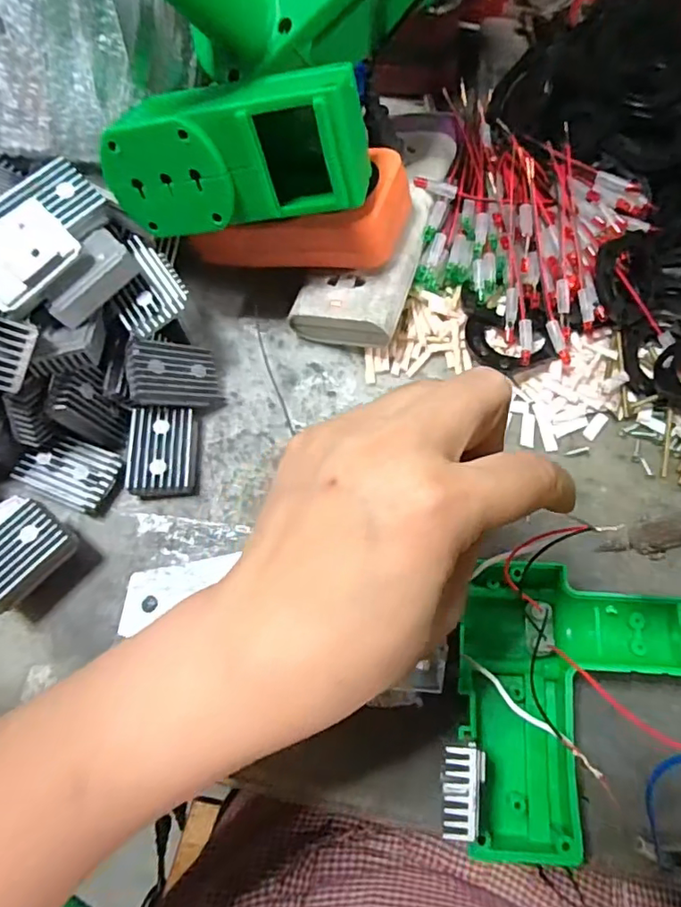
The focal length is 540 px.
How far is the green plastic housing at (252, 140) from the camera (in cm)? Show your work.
Endpoints: (102, 177), (367, 133)
Physical size ≈ 12.7 cm
Size in the image = √((367 − 102)² + (177 − 133)²) = 269 px
Distance = focal length × physical size / size in the image = 540 × 12.7 / 269 = 25.5 cm
